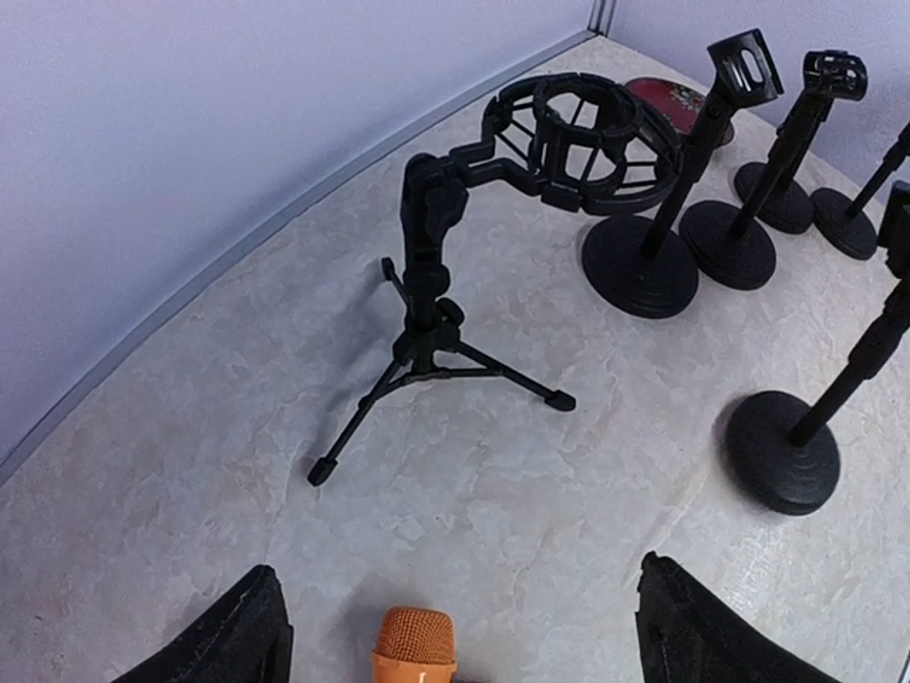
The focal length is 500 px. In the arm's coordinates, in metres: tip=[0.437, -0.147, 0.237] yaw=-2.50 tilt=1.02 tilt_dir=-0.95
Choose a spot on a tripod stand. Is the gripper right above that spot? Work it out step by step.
Tripod stand: at (434, 199)
Where the gripper would land: (449, 615)
Gap right in the picture ≈ -0.008 m
Gap up in the picture ≈ 0.150 m
Picture right, in the arm's axes = (cos(yaw), sin(yaw)) = (cos(-2.50), sin(-2.50)) = (-0.801, -0.598)
Picture up, in the arm's axes = (-sin(yaw), cos(yaw)) = (0.598, -0.801)
Move = gap right × picture right + gap up × picture up = -0.008 × (-0.801, -0.598) + 0.150 × (0.598, -0.801) = (0.096, -0.115) m
Target = tip + move = (0.437, -0.147) + (0.096, -0.115) = (0.533, -0.262) m
Distance to move = √(0.096² + (-0.115)²) = 0.150 m
Lined up (within 0.02 m)? 0.150 ≥ 0.02, so no
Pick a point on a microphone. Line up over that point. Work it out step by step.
Microphone: at (415, 643)
Where the gripper would land: (449, 615)
Gap right in the picture ≈ -0.018 m
Gap up in the picture ≈ -0.016 m
Picture right, in the arm's axes = (cos(yaw), sin(yaw)) = (cos(-2.50), sin(-2.50)) = (-0.801, -0.598)
Picture up, in the arm's axes = (-sin(yaw), cos(yaw)) = (0.598, -0.801)
Move = gap right × picture right + gap up × picture up = -0.018 × (-0.801, -0.598) + (-0.016) × (0.598, -0.801) = (0.005, 0.024) m
Target = tip + move = (0.437, -0.147) + (0.005, 0.024) = (0.442, -0.123) m
Distance to move = √(0.005² + 0.024²) = 0.025 m
Lined up to begin with (within 0.02 m)? 0.025 ≥ 0.02, so no
